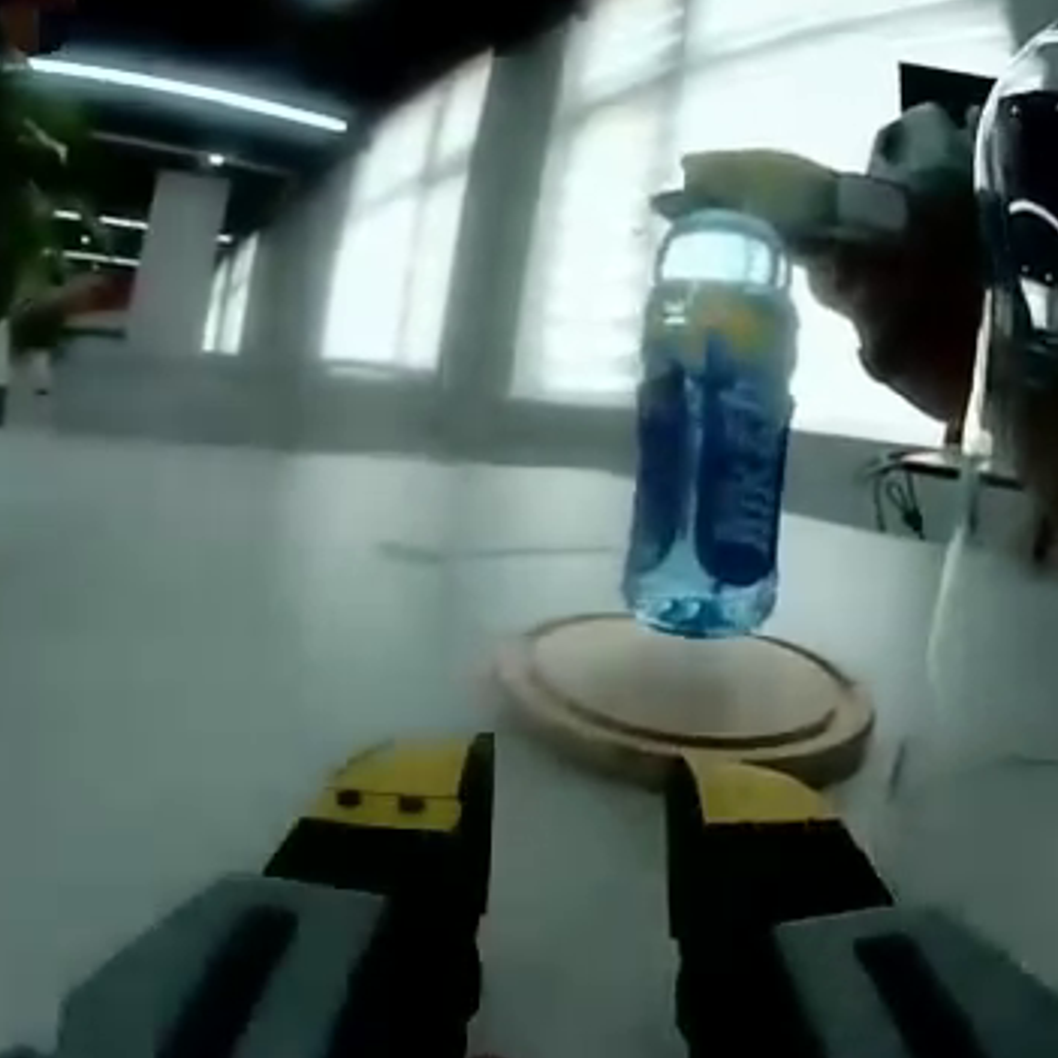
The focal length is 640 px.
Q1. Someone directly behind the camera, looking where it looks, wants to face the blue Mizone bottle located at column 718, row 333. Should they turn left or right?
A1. right

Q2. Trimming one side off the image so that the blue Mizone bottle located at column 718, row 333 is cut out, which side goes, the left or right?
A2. right

